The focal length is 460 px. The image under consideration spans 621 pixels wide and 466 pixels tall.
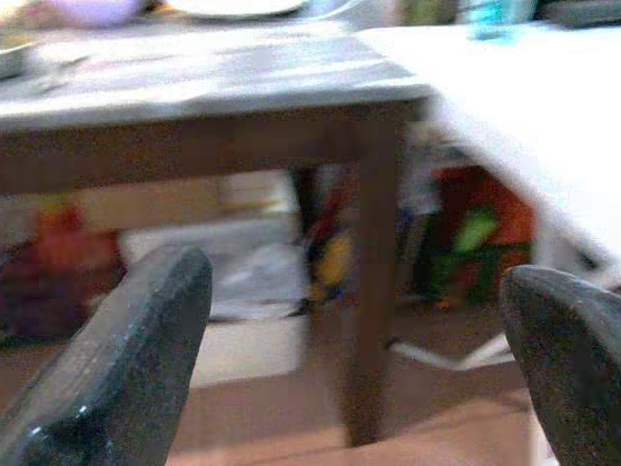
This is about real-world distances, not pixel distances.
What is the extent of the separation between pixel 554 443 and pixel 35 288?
1.151 m

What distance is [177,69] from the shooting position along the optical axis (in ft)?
1.672

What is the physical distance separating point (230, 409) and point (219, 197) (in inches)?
17.90

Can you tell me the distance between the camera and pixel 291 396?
953 millimetres

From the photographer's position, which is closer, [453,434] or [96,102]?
[96,102]

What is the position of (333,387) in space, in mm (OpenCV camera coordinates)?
(49, 334, 965)

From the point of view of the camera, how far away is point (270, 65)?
509 millimetres

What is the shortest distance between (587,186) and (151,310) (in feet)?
0.906

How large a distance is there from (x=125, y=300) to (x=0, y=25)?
84.6 cm

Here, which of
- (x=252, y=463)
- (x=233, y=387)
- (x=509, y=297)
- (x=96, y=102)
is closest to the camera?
(x=509, y=297)

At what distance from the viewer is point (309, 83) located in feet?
1.458

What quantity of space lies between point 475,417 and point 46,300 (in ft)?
3.198

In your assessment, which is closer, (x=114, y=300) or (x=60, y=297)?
(x=114, y=300)

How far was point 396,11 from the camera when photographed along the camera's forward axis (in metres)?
1.030

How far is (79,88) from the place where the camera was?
0.463 meters

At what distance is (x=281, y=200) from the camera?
108.1cm

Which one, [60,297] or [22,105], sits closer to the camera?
[22,105]

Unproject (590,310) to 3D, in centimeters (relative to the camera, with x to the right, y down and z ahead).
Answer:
(4.6, 1.3, 7.1)

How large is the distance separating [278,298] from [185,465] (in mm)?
363

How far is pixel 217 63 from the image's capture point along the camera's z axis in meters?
0.522

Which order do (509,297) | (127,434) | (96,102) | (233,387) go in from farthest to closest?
1. (233,387)
2. (96,102)
3. (509,297)
4. (127,434)

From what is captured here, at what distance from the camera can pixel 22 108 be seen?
0.418 metres

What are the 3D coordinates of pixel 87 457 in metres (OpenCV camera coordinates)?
(-0.028, 0.028, 0.056)
